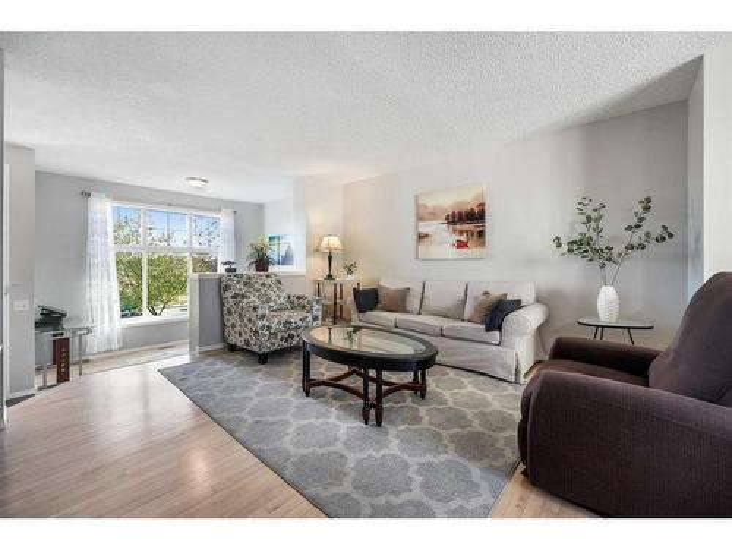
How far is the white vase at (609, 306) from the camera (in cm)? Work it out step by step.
Edge pixels: (608, 285), (608, 322)
Actual span: about 30.8 cm
Span in pixels = 322 - 285 = 37 px
Focal length: about 320 px
Distance = focal length * actual span / span in pixels = 320 * 30.8 / 37 = 266.4 cm
